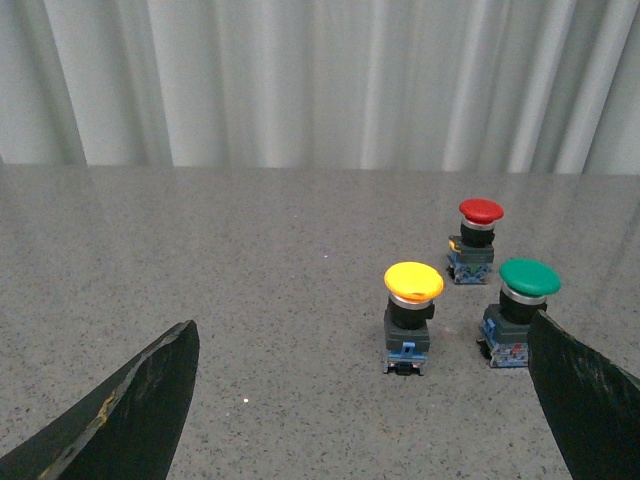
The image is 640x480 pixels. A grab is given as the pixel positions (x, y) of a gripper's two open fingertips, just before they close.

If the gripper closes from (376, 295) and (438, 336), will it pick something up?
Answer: Yes

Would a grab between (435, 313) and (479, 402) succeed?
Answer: No

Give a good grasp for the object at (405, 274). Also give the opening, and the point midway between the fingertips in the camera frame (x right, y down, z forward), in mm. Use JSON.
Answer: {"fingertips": [[366, 303], [452, 319]], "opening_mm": 60, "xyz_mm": [63, 46, 281]}

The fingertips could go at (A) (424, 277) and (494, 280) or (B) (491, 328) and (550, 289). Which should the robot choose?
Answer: B

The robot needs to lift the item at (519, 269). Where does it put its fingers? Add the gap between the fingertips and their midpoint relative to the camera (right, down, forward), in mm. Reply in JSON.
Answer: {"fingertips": [[474, 305], [569, 308]], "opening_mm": 68, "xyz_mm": [147, 44, 288]}

